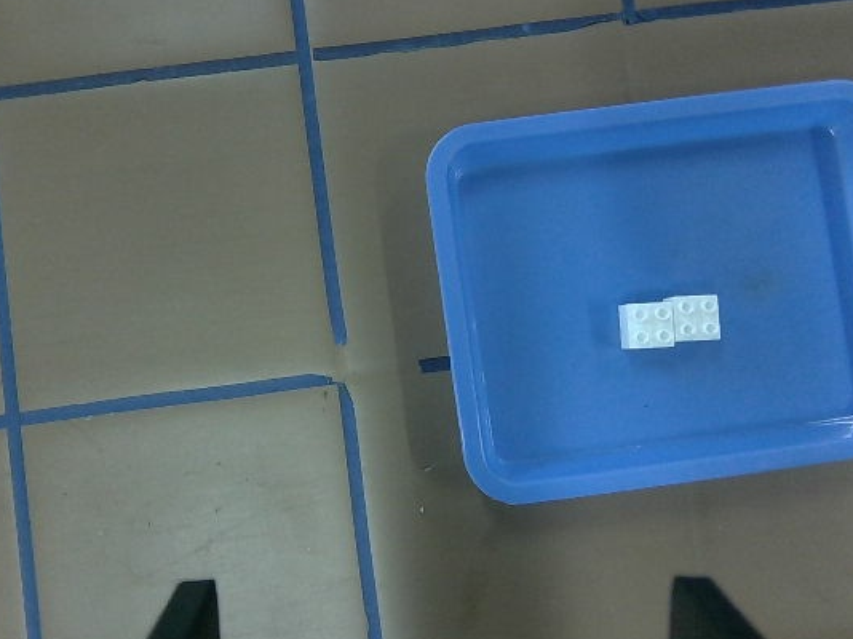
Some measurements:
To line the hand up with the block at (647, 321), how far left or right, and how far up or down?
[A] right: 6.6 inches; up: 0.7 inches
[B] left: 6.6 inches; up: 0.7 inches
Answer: [A] right: 6.6 inches; up: 0.7 inches
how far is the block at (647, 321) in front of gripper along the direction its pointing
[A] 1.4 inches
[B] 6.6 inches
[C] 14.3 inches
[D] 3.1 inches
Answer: [C] 14.3 inches
